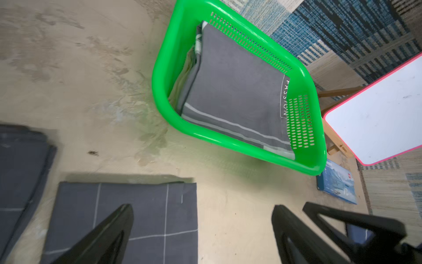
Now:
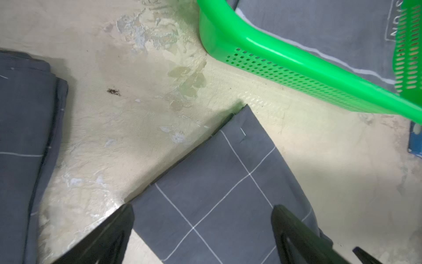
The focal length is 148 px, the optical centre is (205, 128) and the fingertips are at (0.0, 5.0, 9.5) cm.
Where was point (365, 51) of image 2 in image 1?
[269, 124]
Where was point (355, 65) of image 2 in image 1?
[264, 133]
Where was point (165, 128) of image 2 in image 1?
[132, 180]
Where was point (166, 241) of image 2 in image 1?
out of view
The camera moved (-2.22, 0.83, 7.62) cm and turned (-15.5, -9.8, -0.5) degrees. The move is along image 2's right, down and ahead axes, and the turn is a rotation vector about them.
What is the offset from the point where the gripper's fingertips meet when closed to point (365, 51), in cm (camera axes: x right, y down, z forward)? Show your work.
Match in image 1: (269, 124)
Lens distortion: small
With the camera's turn undone = (269, 124) rotated by (15.5, 9.8, 0.5) degrees = (306, 81)
Parallax in x = 306 − 365 = -59 px
Pixels from centre = 306 − 205 = 101 px
Depth = (focal length × move right − pixels from centre × move ahead) / parallax = (148 × (-2.22) − 101 × 7.62) / (-59) = (-328.56 − 769.62) / (-59) = -1098.18 / (-59) = 18.6 cm
Right of the camera ≈ 20.4 cm
Down from the camera ≈ -9.1 cm
Offset = (right, down, depth) − fingertips = (20.4, -9.1, 18.6) − (0.0, 5.0, 9.5) = (20.4, -14.1, 9.1) cm
Would the fingertips close on that exact spot? no
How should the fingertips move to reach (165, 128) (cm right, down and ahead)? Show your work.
Match in image 1: (132, 180)
Lens distortion: small
With the camera's turn undone = (132, 180) rotated by (15.5, 9.8, 0.5) degrees = (164, 136)
Parallax in y = 136 − 128 = 8 px, too small to triangulate
Depth by eye ≈ 17.4 cm
Right of the camera = (x − centre x) × depth / focal length = (165 − 205) × 17.4 / 148 = -4.7 cm
Down from the camera = (y − centre y) × depth / focal length = (128 − 128) × 17.4 / 148 = 0.0 cm
Offset = (right, down, depth) − fingertips = (-4.7, 0.0, 17.4) − (0.0, 5.0, 9.5) = (-4.7, -5.0, 7.9) cm
Would the fingertips close on that exact spot? no
